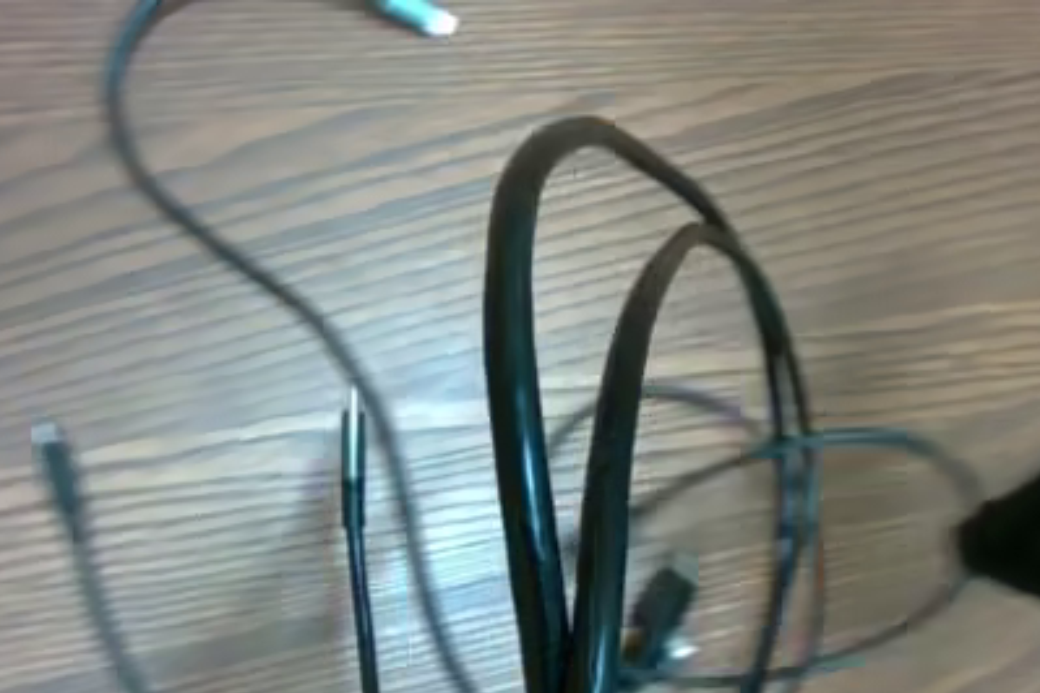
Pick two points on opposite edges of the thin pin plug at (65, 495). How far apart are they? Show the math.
Actual size ~ 4.3 cm
Opposite edges: (43, 419), (79, 539)
Apparent size = sqrt((79 - 43)**2 + (539 - 419)**2) = 125 px
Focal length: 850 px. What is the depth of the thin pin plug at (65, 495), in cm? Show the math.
Distance from the camera = focal length * actual size / apparent size = 850 * 4.3 / 125 = 29.2 cm
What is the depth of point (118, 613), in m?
0.285
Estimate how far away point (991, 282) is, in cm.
41.3
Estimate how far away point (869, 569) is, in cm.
37.0
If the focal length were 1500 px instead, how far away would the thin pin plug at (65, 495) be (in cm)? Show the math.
Distance from the camera = focal length * actual size / apparent size = 1500 * 4.3 / 125 = 51.6 cm
